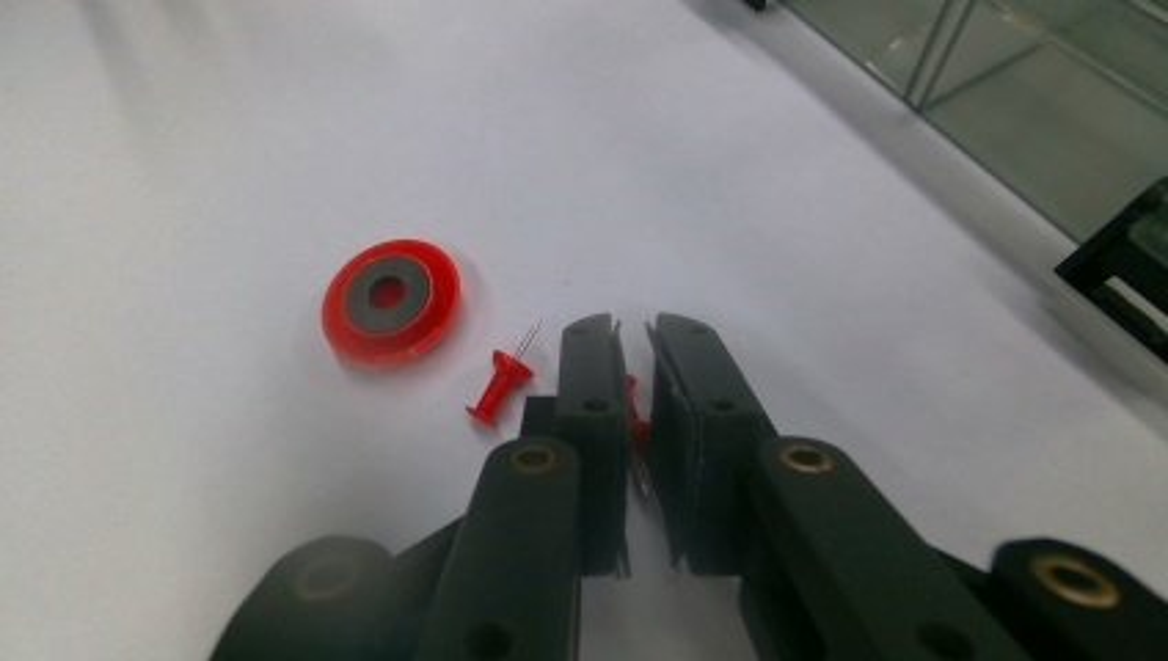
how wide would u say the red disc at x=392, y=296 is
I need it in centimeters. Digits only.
2.8
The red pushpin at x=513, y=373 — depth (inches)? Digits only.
4.5
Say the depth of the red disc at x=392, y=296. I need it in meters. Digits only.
0.123
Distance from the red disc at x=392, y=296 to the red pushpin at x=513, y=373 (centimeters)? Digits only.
3.1
